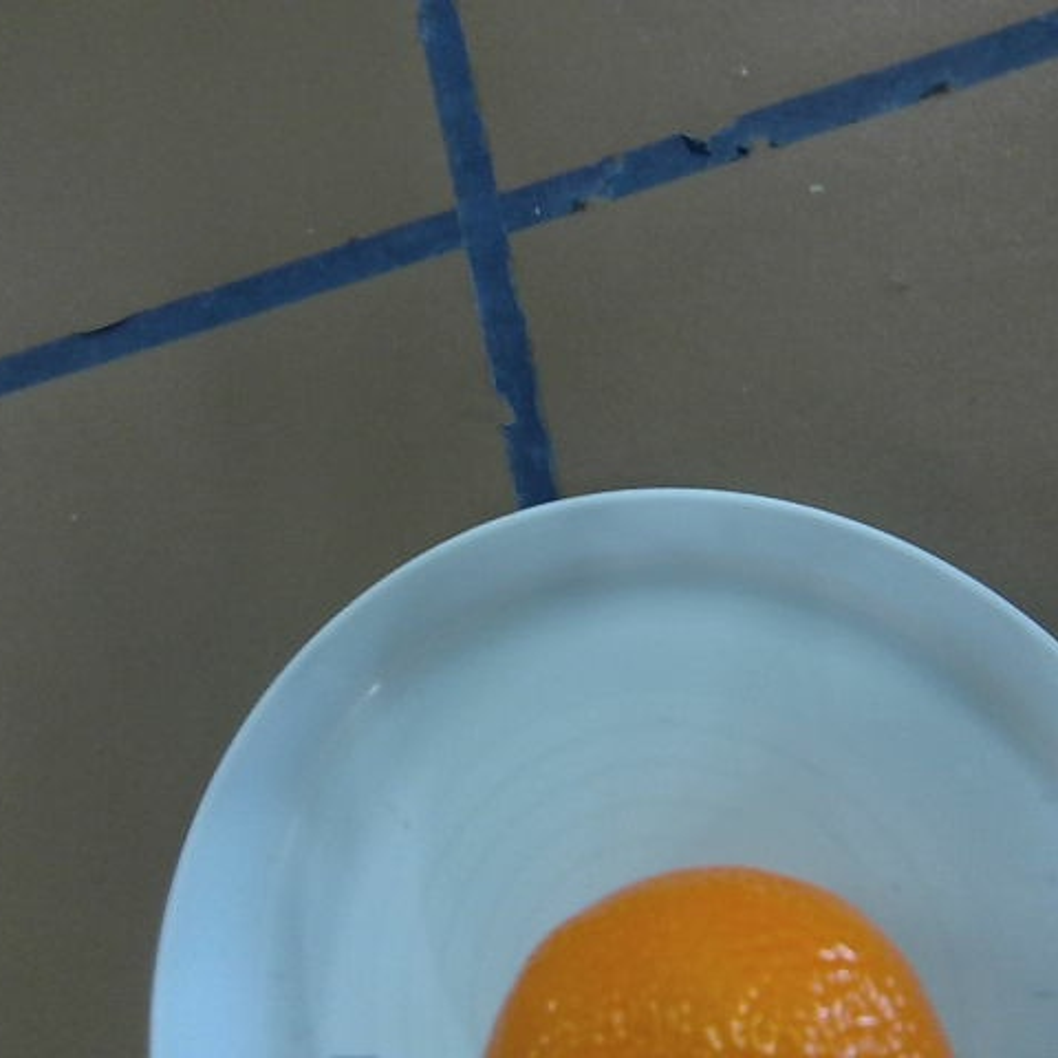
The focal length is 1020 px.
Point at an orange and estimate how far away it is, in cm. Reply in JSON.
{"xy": [713, 959], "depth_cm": 16.2}
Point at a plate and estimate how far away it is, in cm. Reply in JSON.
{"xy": [613, 688], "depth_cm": 19.9}
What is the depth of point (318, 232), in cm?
23.7
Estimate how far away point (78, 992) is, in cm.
21.9
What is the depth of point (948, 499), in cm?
19.5
